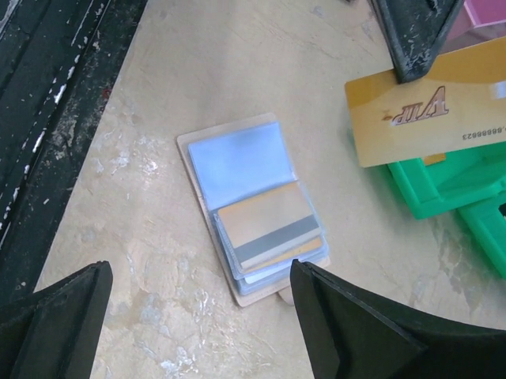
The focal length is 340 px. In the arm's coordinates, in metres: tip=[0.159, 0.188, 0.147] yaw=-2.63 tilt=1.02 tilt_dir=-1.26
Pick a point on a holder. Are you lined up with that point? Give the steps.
Holder: pixel (236, 162)
Going straight down, the gripper lands at: (146, 279)
Error right in the image ~ 0.075 m
Error up in the image ~ 0.103 m
Image right, in the arm's axes = (cos(yaw), sin(yaw)) = (cos(-2.63), sin(-2.63)) = (-0.872, -0.490)
Image up, in the arm's axes = (-sin(yaw), cos(yaw)) = (0.490, -0.872)
Move = error right * image right + error up * image up = 0.075 * (-0.872, -0.490) + 0.103 * (0.490, -0.872) = (-0.015, -0.127) m
Goal = tip + move = (0.159, 0.188) + (-0.015, -0.127) = (0.144, 0.061) m
Length of the move = sqrt((-0.015)**2 + (-0.127)**2) = 0.128 m
Lined up (within 0.02 m)? 0.128 >= 0.02, so no
